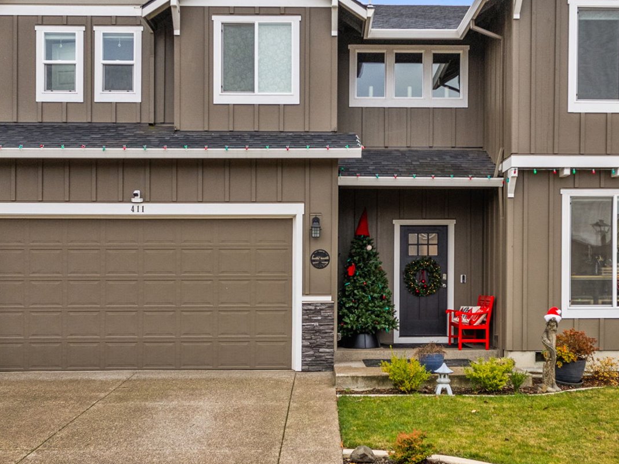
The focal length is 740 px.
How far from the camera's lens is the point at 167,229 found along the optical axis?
11132 mm

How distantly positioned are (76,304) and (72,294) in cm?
15

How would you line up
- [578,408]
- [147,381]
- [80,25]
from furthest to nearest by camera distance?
1. [80,25]
2. [147,381]
3. [578,408]

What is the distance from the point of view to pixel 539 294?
1075cm

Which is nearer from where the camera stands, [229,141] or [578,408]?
[578,408]

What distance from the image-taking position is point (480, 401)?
28.9 ft

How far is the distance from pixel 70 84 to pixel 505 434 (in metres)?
8.79

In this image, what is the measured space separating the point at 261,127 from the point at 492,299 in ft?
14.9

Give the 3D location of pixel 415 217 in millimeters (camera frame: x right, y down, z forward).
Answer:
(1818, -255, 12639)

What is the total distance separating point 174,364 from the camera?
36.4 ft

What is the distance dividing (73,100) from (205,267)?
143 inches

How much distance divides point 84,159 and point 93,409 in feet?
12.9

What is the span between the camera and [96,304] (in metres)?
11.1

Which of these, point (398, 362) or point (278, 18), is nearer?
point (398, 362)

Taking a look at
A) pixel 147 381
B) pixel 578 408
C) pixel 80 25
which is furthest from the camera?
pixel 80 25

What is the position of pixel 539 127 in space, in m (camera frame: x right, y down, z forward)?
(3.35, -1.53, 10.66)

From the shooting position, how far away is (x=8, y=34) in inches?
479

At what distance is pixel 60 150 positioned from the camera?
1063 centimetres

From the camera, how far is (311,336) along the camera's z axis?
1089cm

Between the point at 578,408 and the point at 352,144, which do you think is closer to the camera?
the point at 578,408

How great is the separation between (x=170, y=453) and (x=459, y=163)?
7.04 m

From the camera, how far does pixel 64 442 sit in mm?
7386

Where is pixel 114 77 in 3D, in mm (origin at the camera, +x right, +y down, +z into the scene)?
(-3163, -2520, 12211)
